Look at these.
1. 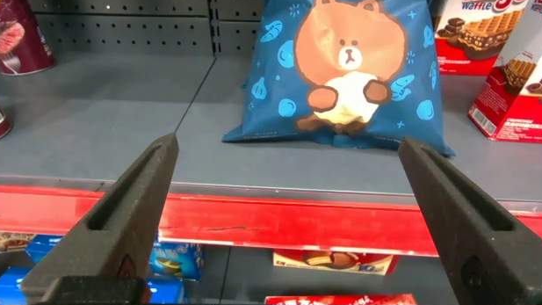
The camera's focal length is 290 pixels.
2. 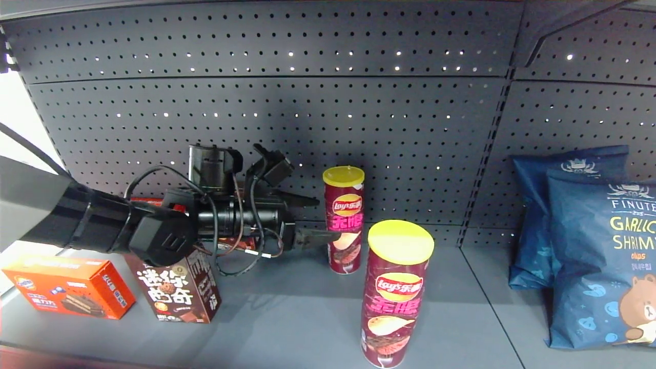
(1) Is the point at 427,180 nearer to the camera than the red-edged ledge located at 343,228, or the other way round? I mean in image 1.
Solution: The point at 427,180.
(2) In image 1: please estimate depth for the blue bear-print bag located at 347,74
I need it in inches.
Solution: 9.2 in.
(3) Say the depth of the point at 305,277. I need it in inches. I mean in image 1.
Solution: 24.7 in.
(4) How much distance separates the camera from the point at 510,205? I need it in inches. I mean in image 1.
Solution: 8.9 in.
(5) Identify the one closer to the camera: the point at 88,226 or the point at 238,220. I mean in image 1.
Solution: The point at 88,226.
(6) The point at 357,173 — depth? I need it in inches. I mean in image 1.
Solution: 9.7 in.
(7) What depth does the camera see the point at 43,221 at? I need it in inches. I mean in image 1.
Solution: 9.6 in.
